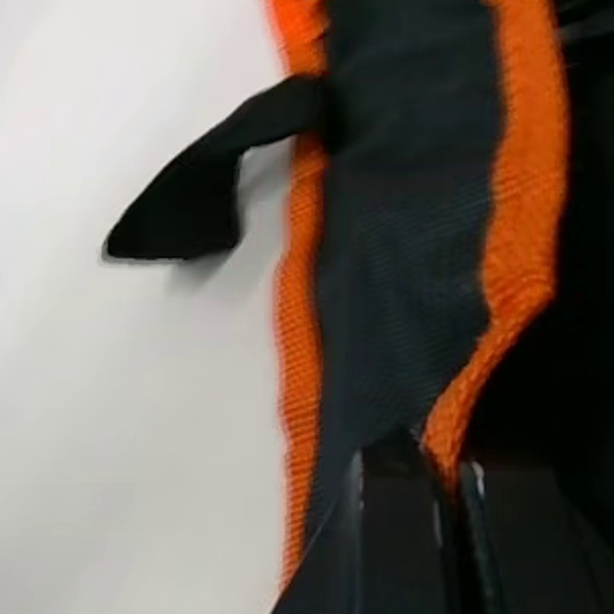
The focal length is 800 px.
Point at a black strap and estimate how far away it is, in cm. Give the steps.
Location: (181, 218)
Endpoints: (152, 258), (318, 77)
Size in pixels = √((318 - 152)² + (258 - 77)²) = 246 px
True size ≈ 5.3 cm
Distance from the camera = focal length · true size / size in pixels = 800 · 5.3 / 246 = 17.2 cm
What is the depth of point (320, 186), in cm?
16.3
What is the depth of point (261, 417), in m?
0.146
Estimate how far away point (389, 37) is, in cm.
16.5
